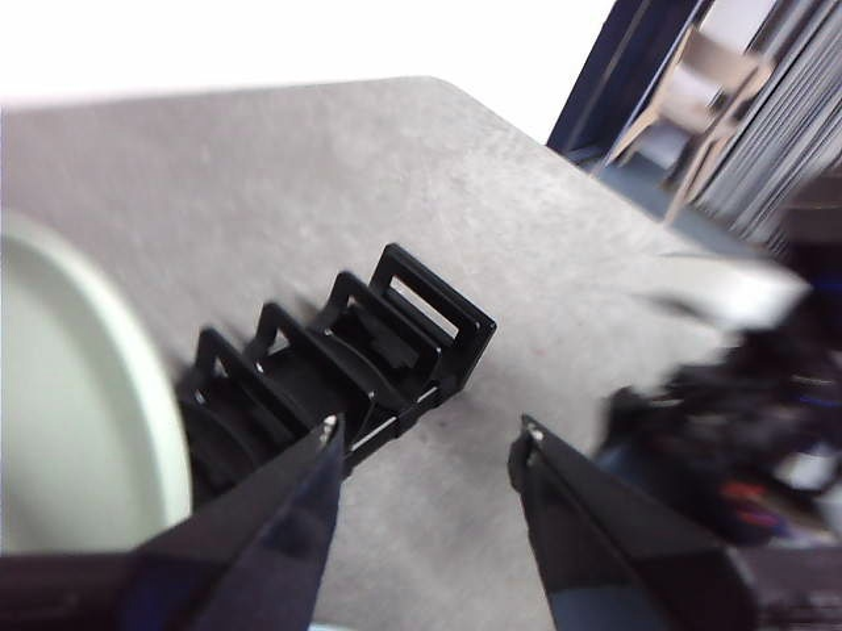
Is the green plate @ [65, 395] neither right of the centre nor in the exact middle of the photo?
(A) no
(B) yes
(B)

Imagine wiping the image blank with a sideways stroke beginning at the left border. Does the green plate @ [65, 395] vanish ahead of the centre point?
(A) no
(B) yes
(B)

